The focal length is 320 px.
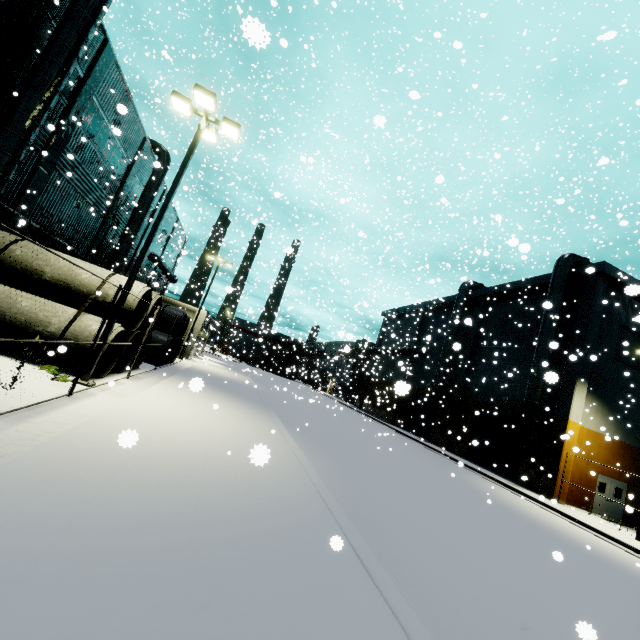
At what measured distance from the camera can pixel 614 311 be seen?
2248 centimetres

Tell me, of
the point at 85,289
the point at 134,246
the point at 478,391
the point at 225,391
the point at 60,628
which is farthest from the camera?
the point at 134,246

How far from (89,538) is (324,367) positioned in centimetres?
6843

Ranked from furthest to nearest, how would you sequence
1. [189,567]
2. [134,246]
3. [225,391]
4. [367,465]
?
[134,246] → [225,391] → [367,465] → [189,567]

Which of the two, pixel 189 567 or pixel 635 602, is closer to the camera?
pixel 189 567

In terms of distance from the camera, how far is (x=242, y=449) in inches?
323

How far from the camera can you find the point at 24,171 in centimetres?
1466

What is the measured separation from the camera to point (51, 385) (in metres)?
8.55

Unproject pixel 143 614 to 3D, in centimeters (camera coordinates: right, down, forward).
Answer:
(-148, 248, 269)

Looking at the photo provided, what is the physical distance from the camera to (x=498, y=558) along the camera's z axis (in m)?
7.63

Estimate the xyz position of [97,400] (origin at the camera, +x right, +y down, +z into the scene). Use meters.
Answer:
(-6.03, 2.18, 8.67)

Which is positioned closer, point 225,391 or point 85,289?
point 85,289

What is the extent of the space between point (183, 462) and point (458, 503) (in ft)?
33.7

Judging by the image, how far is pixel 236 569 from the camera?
12.0ft

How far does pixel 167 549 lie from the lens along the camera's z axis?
3574mm

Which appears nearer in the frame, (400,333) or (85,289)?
(85,289)

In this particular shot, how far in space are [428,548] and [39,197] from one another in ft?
71.9

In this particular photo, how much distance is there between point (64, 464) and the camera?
4.59 meters

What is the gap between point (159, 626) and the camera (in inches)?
104

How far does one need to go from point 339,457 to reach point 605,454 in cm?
2050

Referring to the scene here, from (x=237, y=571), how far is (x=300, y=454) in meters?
6.03

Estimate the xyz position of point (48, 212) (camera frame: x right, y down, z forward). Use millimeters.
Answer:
(-14583, -5774, 17188)

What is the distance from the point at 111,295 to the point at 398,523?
11.7 m
